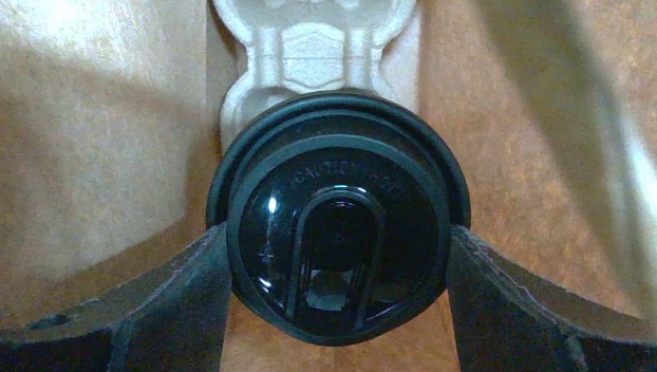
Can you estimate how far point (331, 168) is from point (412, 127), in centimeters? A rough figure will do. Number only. 3
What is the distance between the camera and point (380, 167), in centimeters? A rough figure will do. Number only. 14
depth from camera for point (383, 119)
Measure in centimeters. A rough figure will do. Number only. 15
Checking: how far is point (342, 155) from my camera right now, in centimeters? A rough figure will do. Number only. 14
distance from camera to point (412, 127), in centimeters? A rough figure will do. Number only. 15
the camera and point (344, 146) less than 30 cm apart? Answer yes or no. Yes.
